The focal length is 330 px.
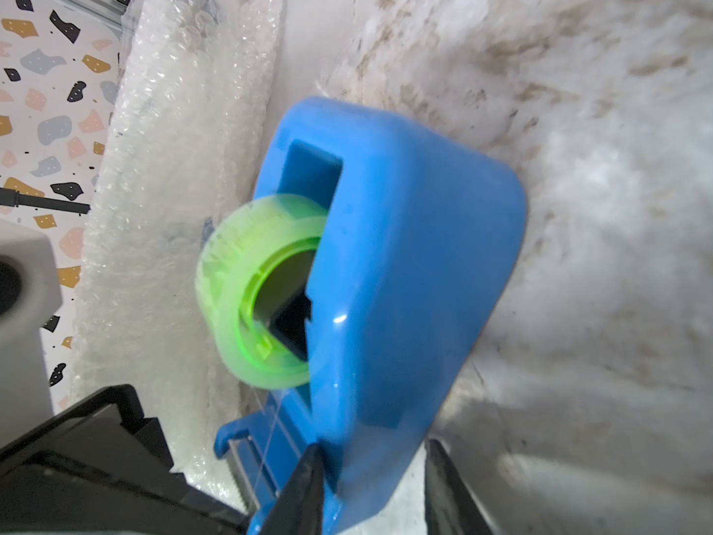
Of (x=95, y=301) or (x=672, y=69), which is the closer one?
(x=672, y=69)

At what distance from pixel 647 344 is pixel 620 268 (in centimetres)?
1.6

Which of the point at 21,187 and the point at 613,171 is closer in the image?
the point at 613,171

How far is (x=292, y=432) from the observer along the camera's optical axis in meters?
0.104

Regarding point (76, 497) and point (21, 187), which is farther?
point (21, 187)

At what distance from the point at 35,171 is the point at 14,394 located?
2.342 ft

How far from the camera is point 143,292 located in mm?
184

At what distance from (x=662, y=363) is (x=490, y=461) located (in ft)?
0.155

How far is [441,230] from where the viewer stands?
72 mm

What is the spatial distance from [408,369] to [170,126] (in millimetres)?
175

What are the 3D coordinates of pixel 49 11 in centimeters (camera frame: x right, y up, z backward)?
(-53.6, 41.9, -61.3)

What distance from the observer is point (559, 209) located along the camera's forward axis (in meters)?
0.079

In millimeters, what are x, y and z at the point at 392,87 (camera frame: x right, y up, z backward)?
(14, 63, -124)

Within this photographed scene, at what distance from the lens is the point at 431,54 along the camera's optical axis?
0.112 metres

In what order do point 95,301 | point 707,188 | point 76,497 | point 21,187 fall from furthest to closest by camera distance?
point 21,187, point 95,301, point 76,497, point 707,188

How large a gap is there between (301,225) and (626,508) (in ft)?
0.301

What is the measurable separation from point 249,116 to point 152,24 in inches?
2.73

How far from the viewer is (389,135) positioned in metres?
0.069

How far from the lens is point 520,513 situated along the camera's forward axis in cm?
8.1

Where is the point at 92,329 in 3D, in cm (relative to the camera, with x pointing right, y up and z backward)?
(-13.7, -3.0, -17.9)

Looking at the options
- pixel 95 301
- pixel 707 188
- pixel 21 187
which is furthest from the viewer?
pixel 21 187

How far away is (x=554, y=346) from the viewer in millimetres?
78

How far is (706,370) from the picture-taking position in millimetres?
59
